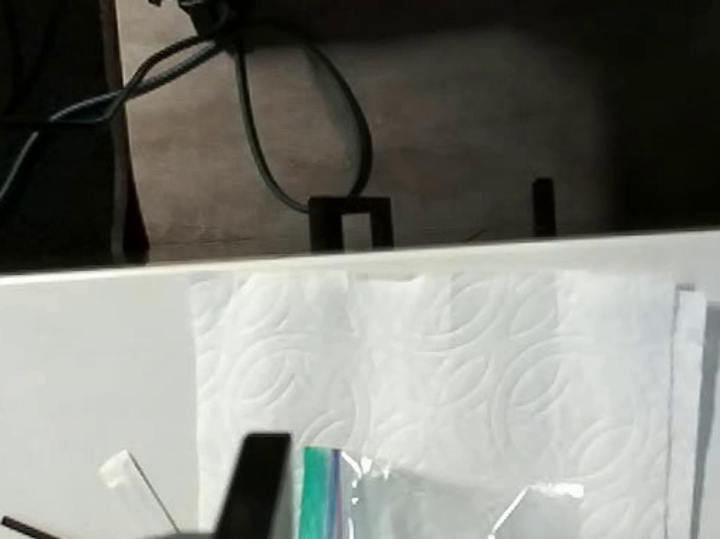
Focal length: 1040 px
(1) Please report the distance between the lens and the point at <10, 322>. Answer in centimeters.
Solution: About 41.2cm from the camera.
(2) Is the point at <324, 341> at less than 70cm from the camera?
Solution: yep
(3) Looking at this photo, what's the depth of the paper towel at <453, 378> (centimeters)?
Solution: 38.2cm from the camera.
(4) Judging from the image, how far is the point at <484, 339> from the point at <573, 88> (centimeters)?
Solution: I get 80.1cm.
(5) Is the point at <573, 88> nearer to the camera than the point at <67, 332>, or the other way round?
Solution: Pretty sure it's the point at <67, 332>.
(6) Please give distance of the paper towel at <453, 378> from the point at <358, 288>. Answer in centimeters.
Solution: It comes to 4.8cm.
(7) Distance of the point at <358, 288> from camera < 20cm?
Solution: nope
